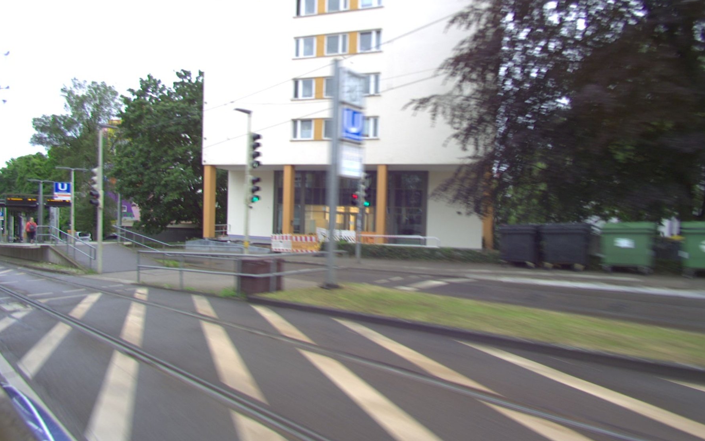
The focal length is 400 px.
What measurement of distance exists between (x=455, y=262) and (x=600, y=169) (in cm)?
568

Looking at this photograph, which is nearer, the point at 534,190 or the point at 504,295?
the point at 504,295

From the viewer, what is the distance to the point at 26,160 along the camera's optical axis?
2853 inches

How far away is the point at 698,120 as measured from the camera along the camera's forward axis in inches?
448

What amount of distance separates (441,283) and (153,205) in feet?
115

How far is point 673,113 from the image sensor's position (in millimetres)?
11187

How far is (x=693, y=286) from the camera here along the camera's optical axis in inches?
366

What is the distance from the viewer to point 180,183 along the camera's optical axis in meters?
33.3

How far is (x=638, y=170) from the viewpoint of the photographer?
13.0 m

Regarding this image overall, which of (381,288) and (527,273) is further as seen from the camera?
(527,273)

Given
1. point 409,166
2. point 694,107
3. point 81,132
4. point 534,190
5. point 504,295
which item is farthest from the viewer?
point 81,132

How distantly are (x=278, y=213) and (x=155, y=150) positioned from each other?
14.7 m

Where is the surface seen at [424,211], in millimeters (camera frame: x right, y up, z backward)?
(4949, 569, -27043)

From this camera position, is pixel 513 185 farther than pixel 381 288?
Yes

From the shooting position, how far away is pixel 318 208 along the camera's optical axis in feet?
96.6

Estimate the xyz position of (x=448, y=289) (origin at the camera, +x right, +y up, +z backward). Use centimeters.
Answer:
(245, -169, -1006)

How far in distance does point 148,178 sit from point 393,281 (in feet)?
101

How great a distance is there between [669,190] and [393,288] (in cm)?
883

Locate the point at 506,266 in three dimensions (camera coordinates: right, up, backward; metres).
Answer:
(5.13, -1.48, -13.18)

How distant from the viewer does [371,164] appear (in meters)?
25.1

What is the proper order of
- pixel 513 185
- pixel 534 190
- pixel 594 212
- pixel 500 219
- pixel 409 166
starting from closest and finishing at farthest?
pixel 594 212
pixel 513 185
pixel 534 190
pixel 500 219
pixel 409 166

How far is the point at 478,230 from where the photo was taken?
26.1 metres

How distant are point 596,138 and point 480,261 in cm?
555
